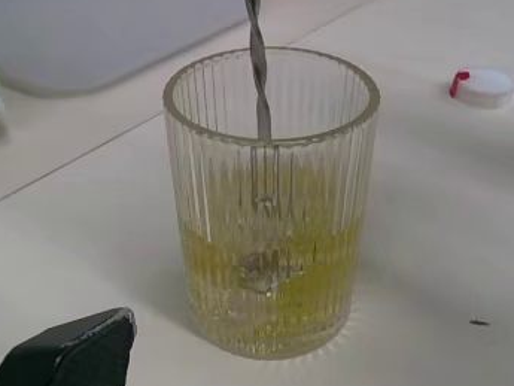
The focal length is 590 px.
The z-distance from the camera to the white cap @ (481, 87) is 37.4 cm.
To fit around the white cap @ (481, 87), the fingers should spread 3.9 cm.
